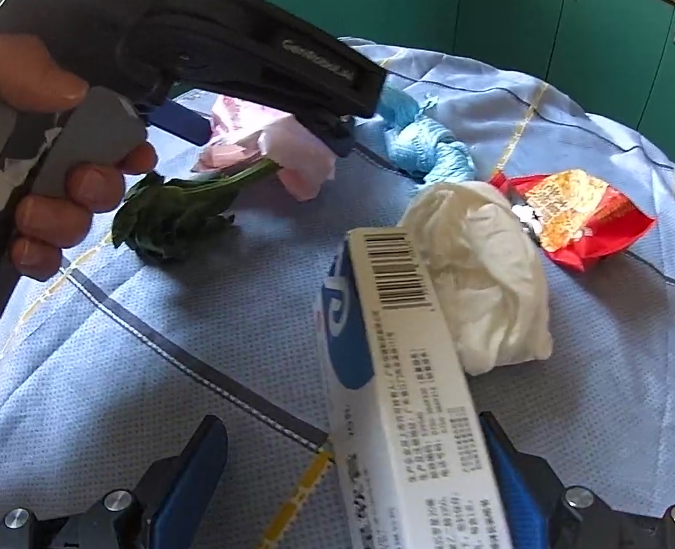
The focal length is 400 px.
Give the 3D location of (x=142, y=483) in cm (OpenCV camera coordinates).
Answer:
(-4.8, 4.9, 7.7)

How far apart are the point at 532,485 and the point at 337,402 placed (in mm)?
63

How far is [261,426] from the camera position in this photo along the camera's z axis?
0.124 m

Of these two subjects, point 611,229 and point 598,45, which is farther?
point 598,45

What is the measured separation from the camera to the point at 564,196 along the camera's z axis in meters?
0.187

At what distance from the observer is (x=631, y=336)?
14.6 cm

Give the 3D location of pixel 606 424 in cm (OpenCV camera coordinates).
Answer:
(10.4, 5.5, 11.9)

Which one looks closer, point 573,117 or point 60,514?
point 60,514

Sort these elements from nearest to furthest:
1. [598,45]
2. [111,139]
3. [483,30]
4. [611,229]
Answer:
[111,139], [611,229], [598,45], [483,30]

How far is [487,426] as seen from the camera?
0.099m

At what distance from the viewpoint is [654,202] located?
8.83 inches

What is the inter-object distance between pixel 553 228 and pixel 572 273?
0.026 metres

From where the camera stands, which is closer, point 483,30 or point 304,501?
point 304,501

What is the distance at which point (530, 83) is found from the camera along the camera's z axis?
0.328 meters

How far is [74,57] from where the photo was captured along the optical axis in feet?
0.277

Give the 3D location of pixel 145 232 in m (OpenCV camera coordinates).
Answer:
(-0.087, -0.021, 0.164)

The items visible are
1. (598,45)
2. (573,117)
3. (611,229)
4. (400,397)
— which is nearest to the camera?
(400,397)

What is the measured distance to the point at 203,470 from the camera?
92 millimetres

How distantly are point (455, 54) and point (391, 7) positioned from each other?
60.0cm

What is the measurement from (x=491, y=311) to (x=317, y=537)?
0.087m

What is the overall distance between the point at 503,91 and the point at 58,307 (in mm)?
369

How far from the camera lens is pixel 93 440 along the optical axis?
11.7 centimetres

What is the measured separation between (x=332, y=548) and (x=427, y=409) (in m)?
0.055
